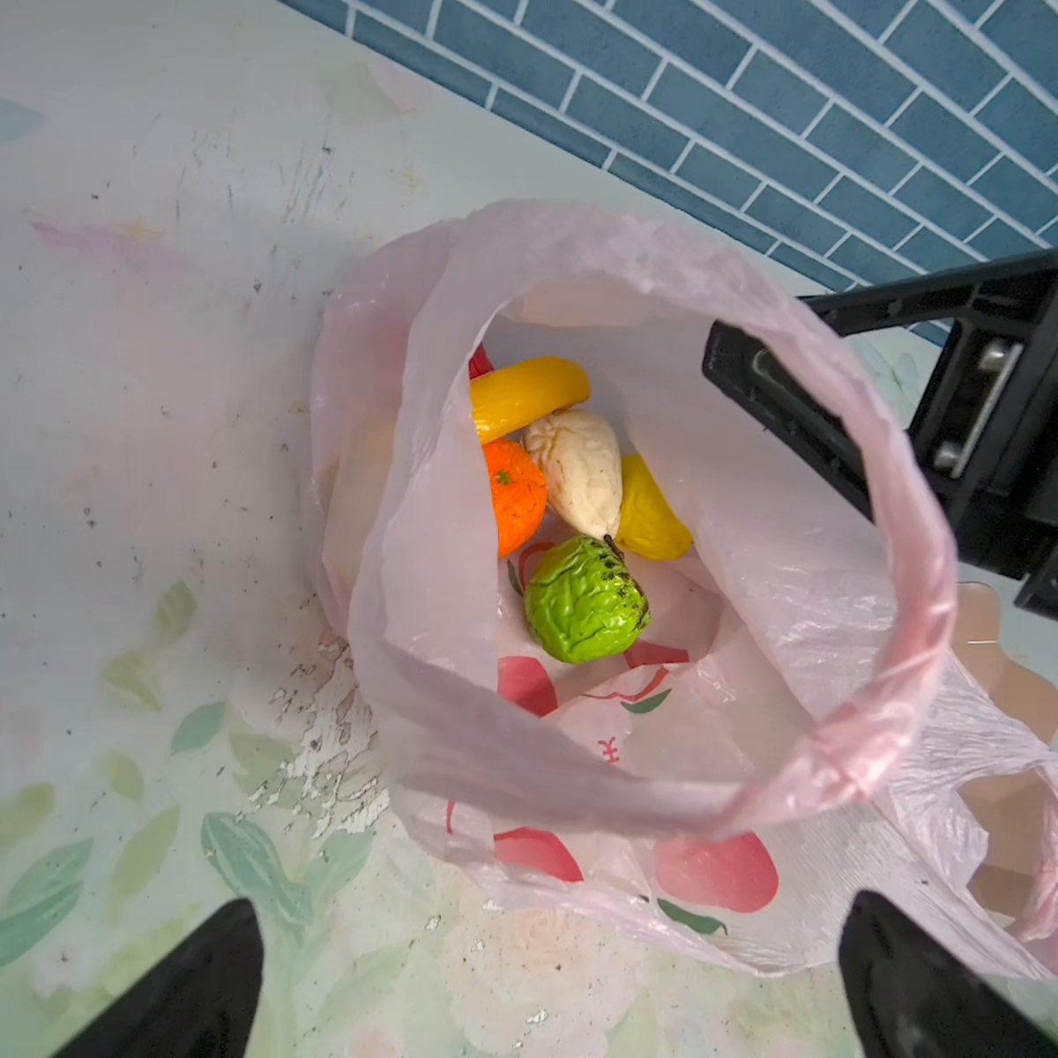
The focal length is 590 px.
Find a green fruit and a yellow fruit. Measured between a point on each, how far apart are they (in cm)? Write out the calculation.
Green fruit: at (585, 604), depth ~ 31.4 cm
Yellow fruit: at (656, 538), depth ~ 34.0 cm
Difference in the image plane ~ 5.4 cm
Depth difference = 34.0 - 31.4 = 2.6 cm
Straight-line distance = sqrt(difference in the image plane**2 + depth difference**2) = sqrt(5.4**2 + 2.6**2) = 6.0 cm
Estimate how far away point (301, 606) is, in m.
0.321
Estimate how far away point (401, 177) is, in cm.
45.8
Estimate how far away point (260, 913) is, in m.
0.269
